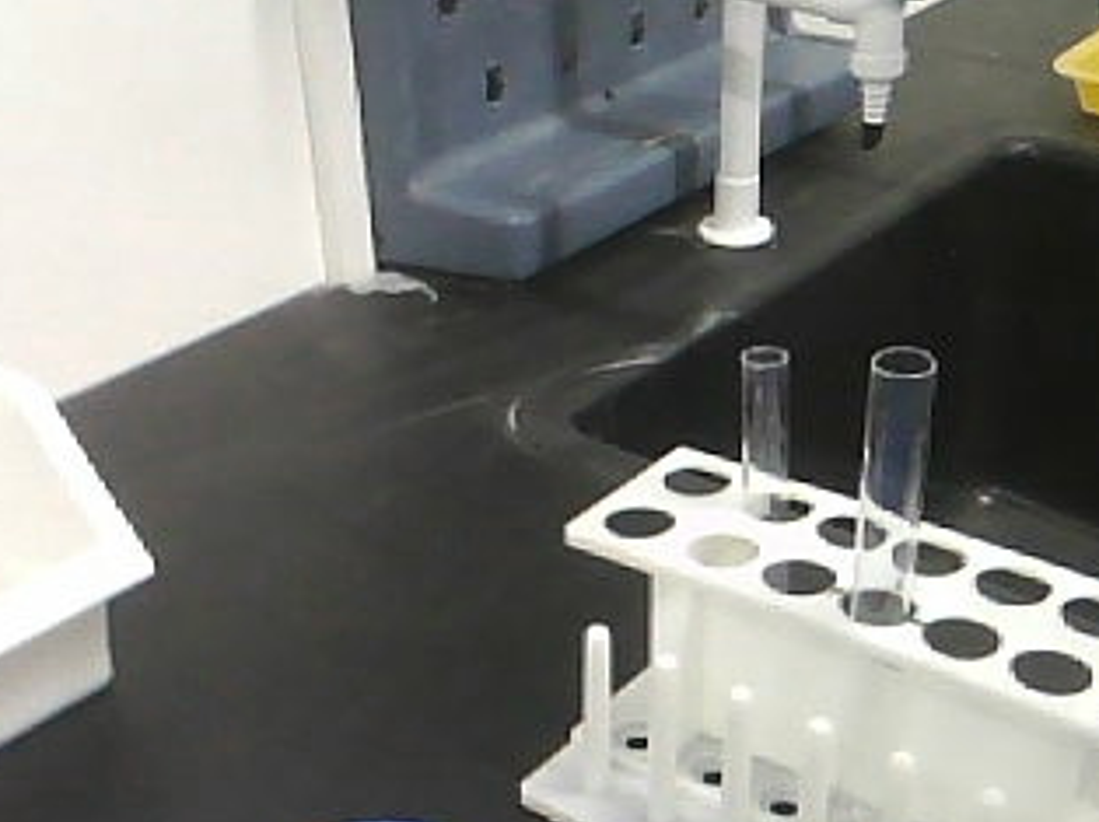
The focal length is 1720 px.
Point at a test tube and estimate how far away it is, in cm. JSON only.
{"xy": [901, 397], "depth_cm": 49.1}
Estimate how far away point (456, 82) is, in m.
0.96
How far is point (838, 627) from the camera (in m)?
0.51
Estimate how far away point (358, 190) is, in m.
0.95
